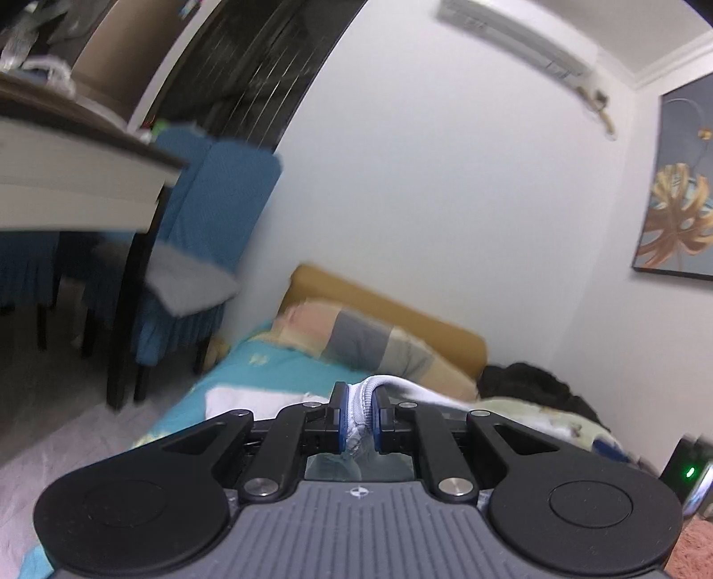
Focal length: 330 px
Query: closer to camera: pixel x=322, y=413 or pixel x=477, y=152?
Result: pixel x=322, y=413
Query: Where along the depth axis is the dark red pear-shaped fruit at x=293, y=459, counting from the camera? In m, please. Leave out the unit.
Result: can't see any dark red pear-shaped fruit
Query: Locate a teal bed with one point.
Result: x=232, y=370
